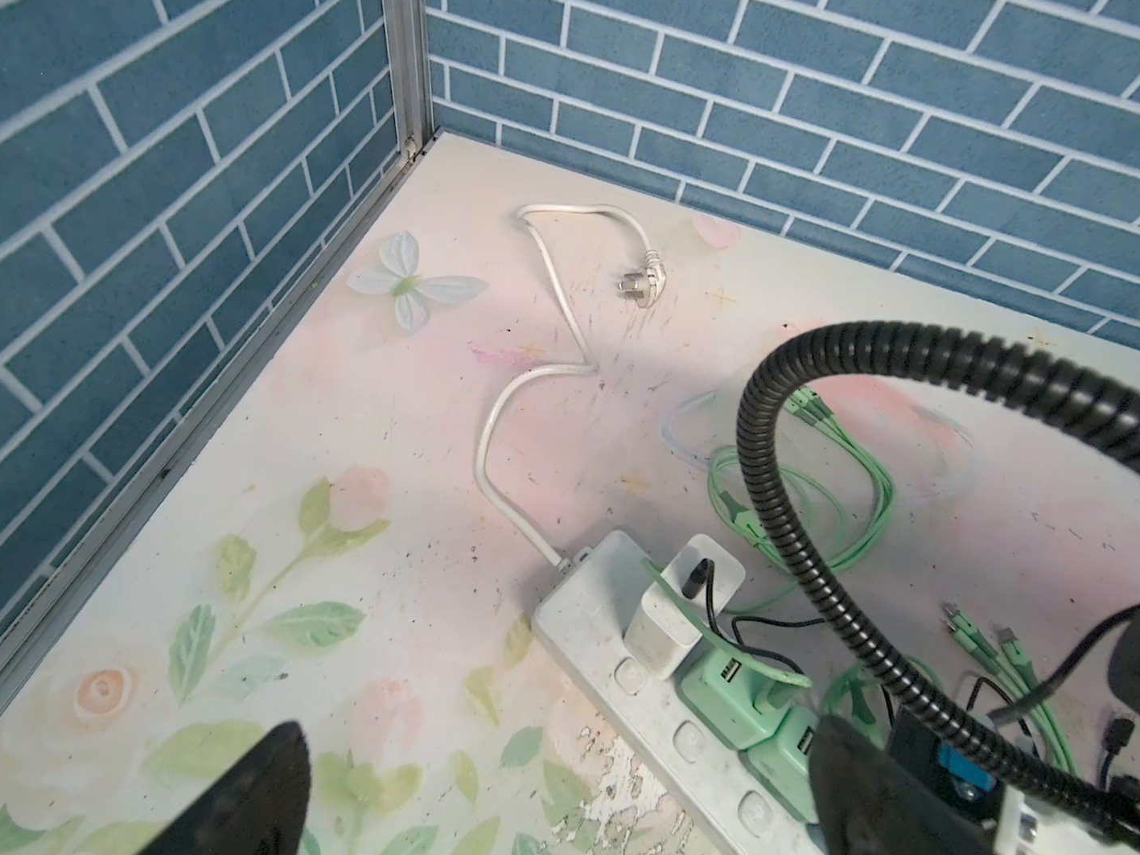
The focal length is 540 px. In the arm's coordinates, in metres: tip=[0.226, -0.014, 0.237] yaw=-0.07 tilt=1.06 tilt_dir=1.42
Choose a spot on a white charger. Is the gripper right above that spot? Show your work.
White charger: at (663, 622)
Where the gripper would land: (483, 792)
Offset right in the image ~ 0.077 m
Offset up in the image ~ 0.062 m
Image right, in the arm's axes = (cos(yaw), sin(yaw)) = (cos(-0.07), sin(-0.07)) = (0.998, -0.070)
Image up, in the arm's axes = (-sin(yaw), cos(yaw)) = (0.070, 0.998)
Move = offset right * image right + offset up * image up = 0.077 * (0.998, -0.070) + 0.062 * (0.070, 0.998) = (0.081, 0.056) m
Target = tip + move = (0.226, -0.014) + (0.081, 0.056) = (0.307, 0.042) m
Distance to move = sqrt(0.081**2 + 0.056**2) = 0.098 m
Lined up (within 0.02 m)? 0.098 >= 0.02, so no
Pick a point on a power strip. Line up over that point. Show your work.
Power strip: at (604, 614)
Where the gripper would land: (483, 792)
Offset right in the image ~ 0.066 m
Offset up in the image ~ 0.084 m
Image right, in the arm's axes = (cos(yaw), sin(yaw)) = (cos(-0.07), sin(-0.07)) = (0.998, -0.070)
Image up, in the arm's axes = (-sin(yaw), cos(yaw)) = (0.070, 0.998)
Move = offset right * image right + offset up * image up = 0.066 * (0.998, -0.070) + 0.084 * (0.070, 0.998) = (0.072, 0.079) m
Target = tip + move = (0.226, -0.014) + (0.072, 0.079) = (0.298, 0.065) m
Distance to move = sqrt(0.072**2 + 0.079**2) = 0.107 m
Lined up before moving (within 0.02 m)? 0.107 >= 0.02, so no
